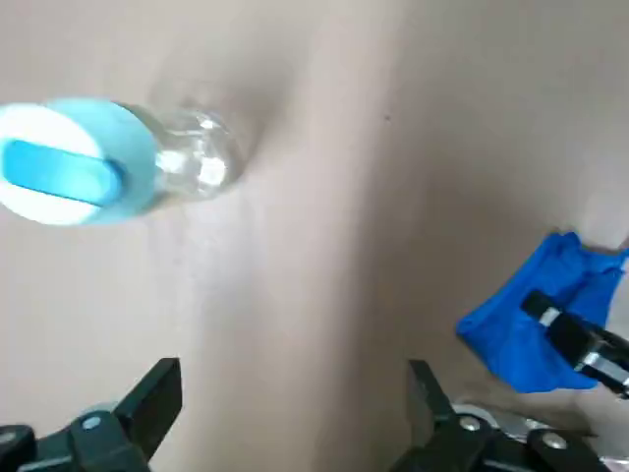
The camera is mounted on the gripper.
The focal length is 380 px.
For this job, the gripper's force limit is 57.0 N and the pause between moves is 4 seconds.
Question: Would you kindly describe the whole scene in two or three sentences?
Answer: A clear container with a light-blue and white top lies at the upper left of a plain beige surface. On the right, a slim black and silver object rests over a piece of blue cloth. Two black gripper jaws reach in from the bottom edge, with something shiny and silver partly visible behind the right one.

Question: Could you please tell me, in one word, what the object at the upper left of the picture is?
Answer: Bottle

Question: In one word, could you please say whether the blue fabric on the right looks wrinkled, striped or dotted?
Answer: Wrinkled

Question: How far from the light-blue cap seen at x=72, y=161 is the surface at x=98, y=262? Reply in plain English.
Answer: approx 262 mm

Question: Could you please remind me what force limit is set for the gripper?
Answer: The gripper's force limit is set to 57.0 N.

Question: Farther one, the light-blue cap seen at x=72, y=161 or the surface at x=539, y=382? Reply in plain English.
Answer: The more distant is the surface at x=539, y=382.

